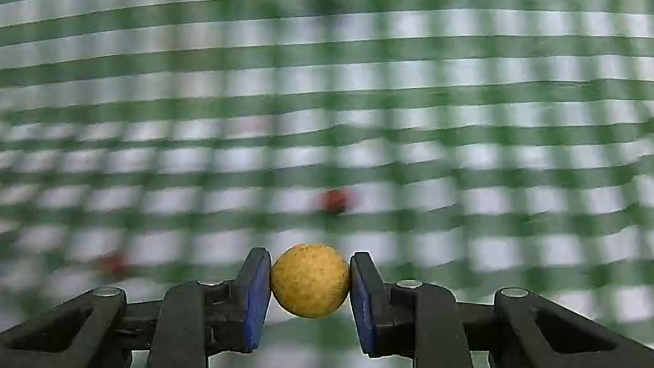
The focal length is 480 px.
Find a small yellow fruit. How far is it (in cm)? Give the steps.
Pixel: (309, 280)
Endpoints: (310, 244), (310, 317)
Size in the image = 317 - 244 = 73 px
Physical size ~ 2.2 cm
Distance from the camera = focal length * physical size / size in the image = 480 * 2.2 / 73 = 14.5 cm
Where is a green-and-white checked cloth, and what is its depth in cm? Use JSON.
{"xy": [529, 12], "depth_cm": 50.1}
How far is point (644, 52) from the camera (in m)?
0.471
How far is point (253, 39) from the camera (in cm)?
54.3
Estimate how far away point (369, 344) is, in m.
0.093
